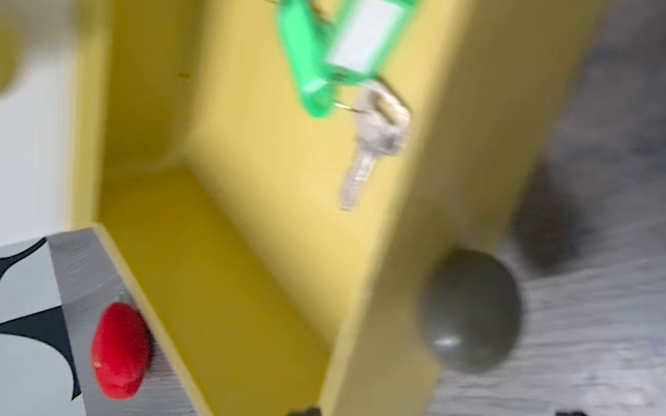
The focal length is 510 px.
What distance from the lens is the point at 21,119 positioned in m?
0.213

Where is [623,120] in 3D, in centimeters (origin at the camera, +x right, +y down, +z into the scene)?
(7.0, -1.9, 11.1)

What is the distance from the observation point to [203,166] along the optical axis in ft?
0.989

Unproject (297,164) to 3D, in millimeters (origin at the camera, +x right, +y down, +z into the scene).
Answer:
(-13, -19, 234)

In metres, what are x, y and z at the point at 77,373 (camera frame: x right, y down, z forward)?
(-0.293, 0.178, 0.732)

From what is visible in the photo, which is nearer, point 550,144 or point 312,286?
point 550,144

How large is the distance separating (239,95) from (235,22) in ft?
0.107

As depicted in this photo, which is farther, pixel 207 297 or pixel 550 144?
pixel 207 297

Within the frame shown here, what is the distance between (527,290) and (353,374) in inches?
2.14

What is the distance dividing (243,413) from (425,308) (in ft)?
0.353

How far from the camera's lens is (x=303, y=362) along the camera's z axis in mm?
234

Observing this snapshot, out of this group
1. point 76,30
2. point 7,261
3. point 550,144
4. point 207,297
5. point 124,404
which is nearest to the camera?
point 550,144

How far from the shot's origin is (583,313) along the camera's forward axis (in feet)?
0.436

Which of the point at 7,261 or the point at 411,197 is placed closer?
the point at 411,197

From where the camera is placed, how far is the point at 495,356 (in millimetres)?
125

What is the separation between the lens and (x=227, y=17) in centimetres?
24.8

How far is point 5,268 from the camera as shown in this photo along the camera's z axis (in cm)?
79.2

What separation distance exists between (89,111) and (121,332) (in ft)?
0.899

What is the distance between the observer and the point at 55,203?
0.812 ft

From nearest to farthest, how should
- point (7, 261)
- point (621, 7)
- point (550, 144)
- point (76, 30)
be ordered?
point (621, 7) < point (550, 144) < point (76, 30) < point (7, 261)

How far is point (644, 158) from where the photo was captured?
0.357 ft

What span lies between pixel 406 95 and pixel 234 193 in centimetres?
14.0

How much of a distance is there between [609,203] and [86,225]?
229mm
